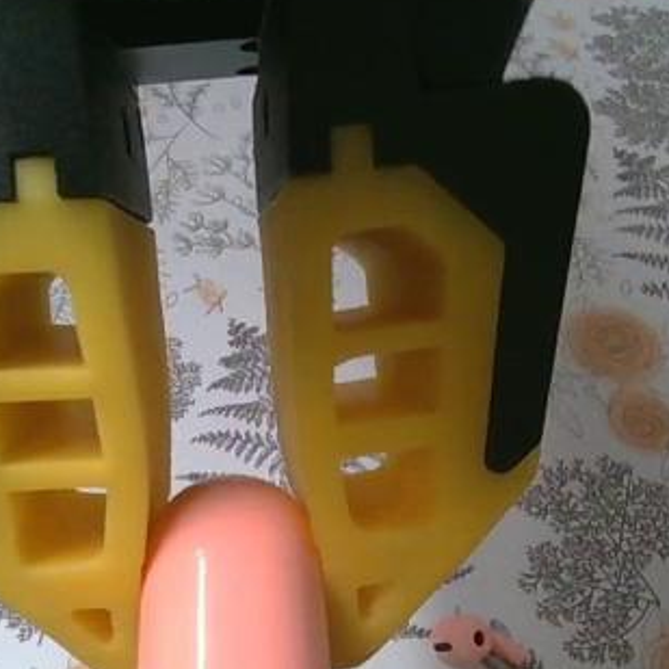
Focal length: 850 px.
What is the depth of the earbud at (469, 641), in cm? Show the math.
True span ≈ 2.8 cm
Edge pixels: (431, 641), (514, 641)
Span in pixels = 514 − 431 = 83 px
Distance from the camera = focal length × true span ÷ span in pixels = 850 × 2.8 ÷ 83 = 28.7 cm
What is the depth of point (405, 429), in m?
0.087
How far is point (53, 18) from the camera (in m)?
0.067
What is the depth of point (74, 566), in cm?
9.3
